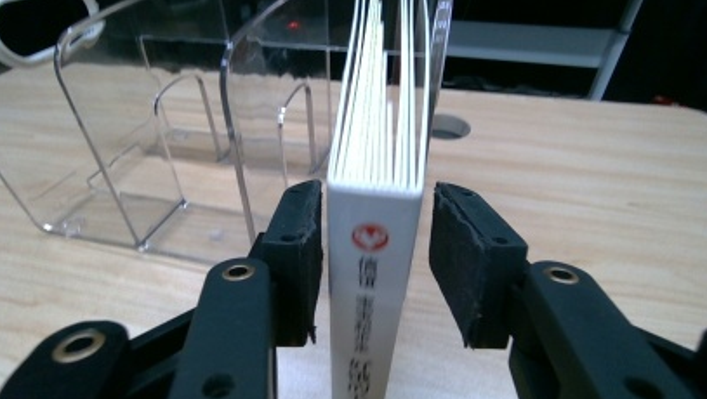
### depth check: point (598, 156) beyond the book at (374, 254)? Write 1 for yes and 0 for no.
1

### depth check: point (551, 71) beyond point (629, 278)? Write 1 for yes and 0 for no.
1

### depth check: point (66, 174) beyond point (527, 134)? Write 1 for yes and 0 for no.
0

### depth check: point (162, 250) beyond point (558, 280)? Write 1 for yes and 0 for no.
1

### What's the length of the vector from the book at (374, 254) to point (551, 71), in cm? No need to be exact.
183 centimeters.

